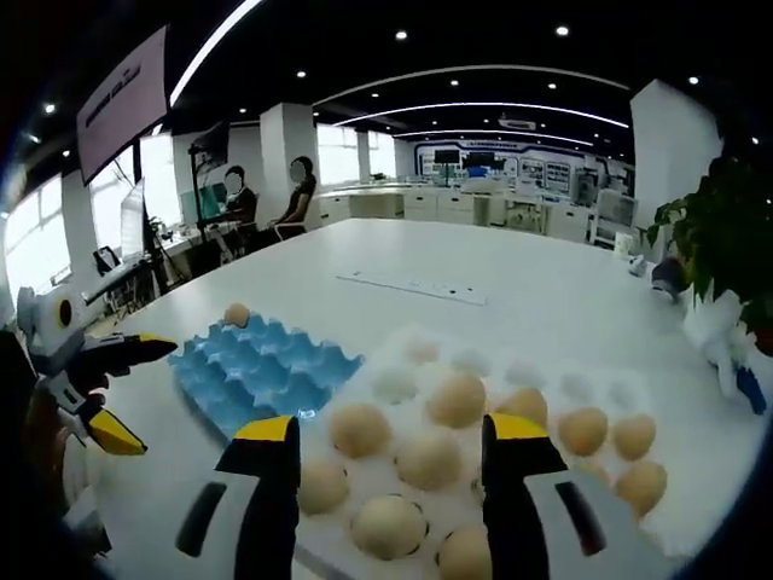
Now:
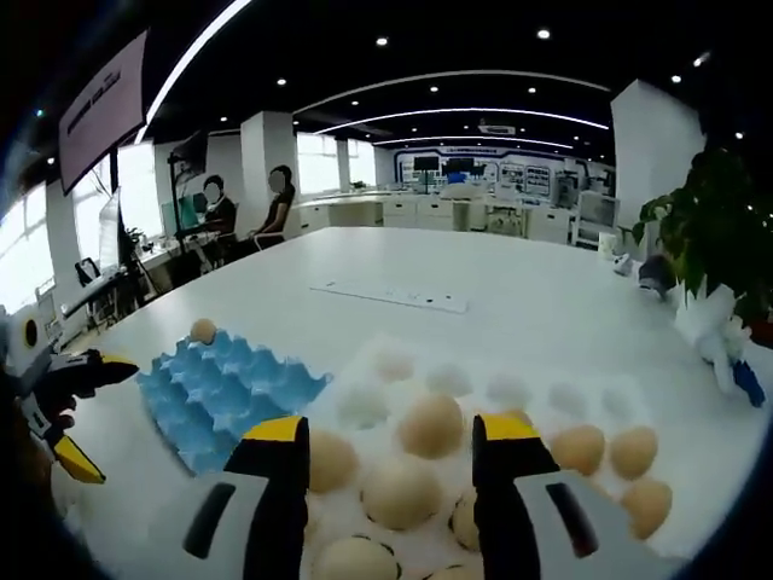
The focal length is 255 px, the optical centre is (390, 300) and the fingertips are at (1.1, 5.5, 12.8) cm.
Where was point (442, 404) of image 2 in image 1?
[465, 383]
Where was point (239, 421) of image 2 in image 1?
[279, 396]
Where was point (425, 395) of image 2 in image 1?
[450, 376]
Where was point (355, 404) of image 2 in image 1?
[387, 382]
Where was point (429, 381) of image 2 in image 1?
[453, 364]
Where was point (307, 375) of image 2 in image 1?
[342, 356]
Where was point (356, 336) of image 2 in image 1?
[384, 323]
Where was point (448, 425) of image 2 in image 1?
[470, 402]
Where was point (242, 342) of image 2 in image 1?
[277, 325]
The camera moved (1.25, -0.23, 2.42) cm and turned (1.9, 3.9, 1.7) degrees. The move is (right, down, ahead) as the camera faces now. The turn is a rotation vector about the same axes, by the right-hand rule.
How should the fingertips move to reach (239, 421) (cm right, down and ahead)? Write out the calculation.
Match in image 1: (279, 396)
Lens distortion: too large to triangulate
Depth ≈ 16.2 cm
Right of the camera ≈ -12.1 cm
Down from the camera ≈ 9.7 cm
Offset = (right, down, depth) − fingertips = (-12.1, 9.7, 16.2) − (1.1, 5.5, 12.8) = (-13.2, 4.2, 3.4) cm
Between the fingers? no
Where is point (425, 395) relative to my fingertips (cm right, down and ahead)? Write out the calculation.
Match in image 1: (450, 376)
Lens distortion: too large to triangulate
Depth ≈ 18.9 cm
Right of the camera ≈ 2.8 cm
Down from the camera ≈ 7.5 cm
Offset = (right, down, depth) − fingertips = (2.8, 7.5, 18.9) − (1.1, 5.5, 12.8) = (1.7, 2.0, 6.1) cm
Between the fingers? no
